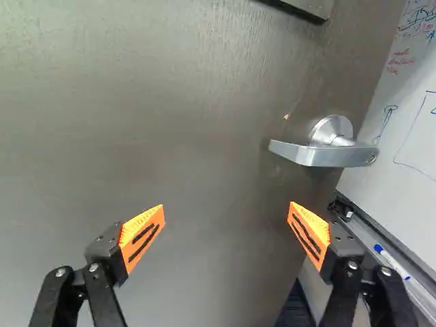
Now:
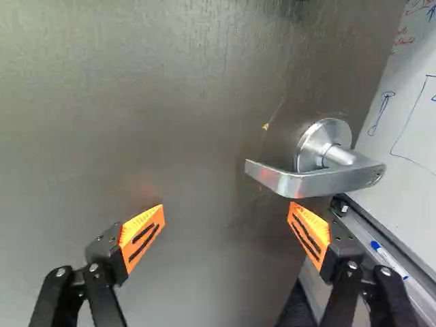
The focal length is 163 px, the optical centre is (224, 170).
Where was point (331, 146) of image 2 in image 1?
[336, 136]
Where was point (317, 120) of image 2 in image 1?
[325, 115]
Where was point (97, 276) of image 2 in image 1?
on the gripper
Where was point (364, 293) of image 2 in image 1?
on the gripper
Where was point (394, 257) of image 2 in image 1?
[396, 259]
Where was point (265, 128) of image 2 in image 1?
[285, 118]
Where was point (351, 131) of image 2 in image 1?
[353, 126]
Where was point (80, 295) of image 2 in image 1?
on the gripper
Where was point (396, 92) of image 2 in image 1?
[398, 105]
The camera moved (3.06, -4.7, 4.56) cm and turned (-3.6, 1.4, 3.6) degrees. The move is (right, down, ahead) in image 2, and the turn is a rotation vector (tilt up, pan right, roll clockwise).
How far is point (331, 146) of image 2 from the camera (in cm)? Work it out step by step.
Same point in image 1: (336, 136)
Lens distortion: small
Without the rotation = (336, 136) rotated by (3.6, -1.4, -3.6) degrees = (329, 119)
Shift in y = 119 - 146 = -27 px
Pixels from centre = 119 - 170 = -51 px
Depth = (focal length · move down - pixels from centre · move ahead) / shift = (163 · (-4.7) - (-51) · 4.56) / (-27) = (-766.1 - (-232.56)) / (-27) = -533.54 / (-27) = 19.8 cm
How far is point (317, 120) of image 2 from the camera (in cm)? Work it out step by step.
Same point in image 1: (325, 115)
Lens distortion: small
Without the rotation = (325, 115) rotated by (3.6, -1.4, -3.6) degrees = (318, 98)
Shift in y = 98 - 120 = -22 px
Pixels from centre = 98 - 170 = -72 px
Depth = (focal length · move down - pixels from centre · move ahead) / shift = (163 · (-4.7) - (-72) · 4.56) / (-22) = (-766.1 - (-328.32)) / (-22) = -437.78 / (-22) = 19.9 cm
